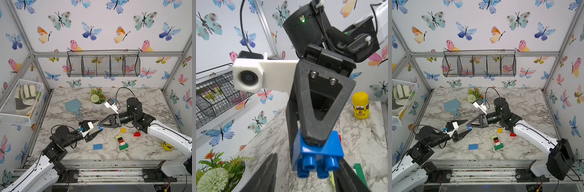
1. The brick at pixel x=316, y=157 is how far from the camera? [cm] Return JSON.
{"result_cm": 6.4}
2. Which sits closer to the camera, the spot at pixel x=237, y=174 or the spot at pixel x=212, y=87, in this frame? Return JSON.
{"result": "spot at pixel x=237, y=174"}
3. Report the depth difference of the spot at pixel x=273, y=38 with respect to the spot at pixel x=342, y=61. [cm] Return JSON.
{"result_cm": 73.4}
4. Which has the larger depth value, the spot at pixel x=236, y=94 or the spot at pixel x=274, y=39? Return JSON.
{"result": "spot at pixel x=274, y=39"}
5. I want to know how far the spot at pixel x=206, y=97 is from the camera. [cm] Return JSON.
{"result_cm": 53.1}
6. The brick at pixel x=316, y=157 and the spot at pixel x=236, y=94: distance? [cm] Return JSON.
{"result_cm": 63.9}
